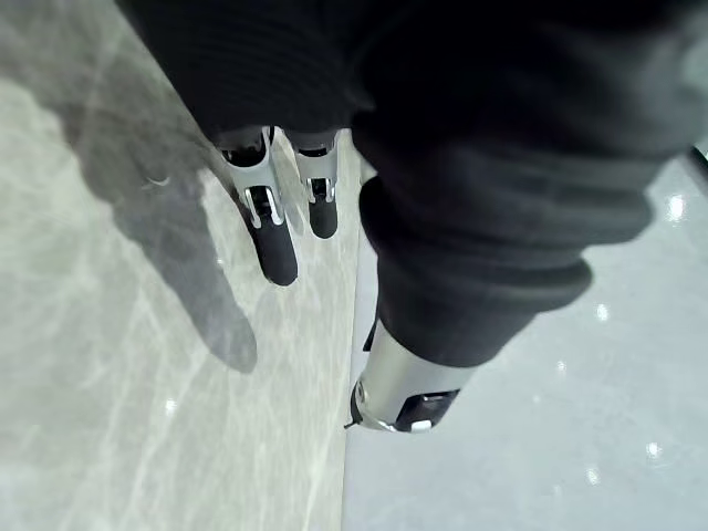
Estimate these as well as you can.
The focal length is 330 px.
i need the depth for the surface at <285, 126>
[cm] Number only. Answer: 8.4
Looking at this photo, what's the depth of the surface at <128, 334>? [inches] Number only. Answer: 2.7
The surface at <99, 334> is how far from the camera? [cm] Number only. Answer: 6.2
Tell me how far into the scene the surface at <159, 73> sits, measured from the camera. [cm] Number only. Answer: 8.4
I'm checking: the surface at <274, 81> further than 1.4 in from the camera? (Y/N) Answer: Y.
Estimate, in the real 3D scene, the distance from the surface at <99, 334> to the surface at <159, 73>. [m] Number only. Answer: 0.065
